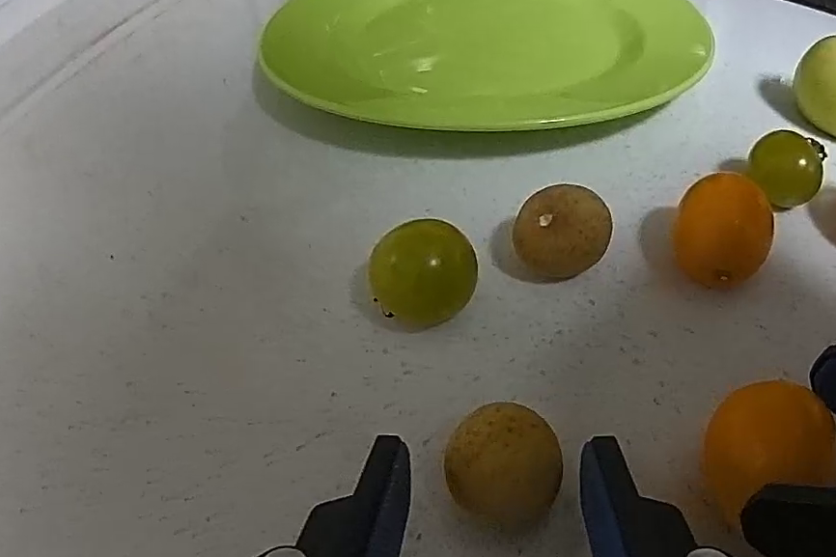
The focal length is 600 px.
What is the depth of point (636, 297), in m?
0.176
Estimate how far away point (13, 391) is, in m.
0.149
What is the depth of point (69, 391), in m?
0.151
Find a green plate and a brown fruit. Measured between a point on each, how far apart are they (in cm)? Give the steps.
Green plate: at (433, 35), depth ≈ 28.1 cm
Brown fruit: at (562, 227), depth ≈ 16.4 cm
Difference in the image plane ≈ 12.5 cm
Depth difference = 28.1 - 16.4 = 11.7 cm
Distance = sqrt(difference in the image plane^2 + depth difference^2) = sqrt(12.5^2 + 11.7^2) = 17.1 cm
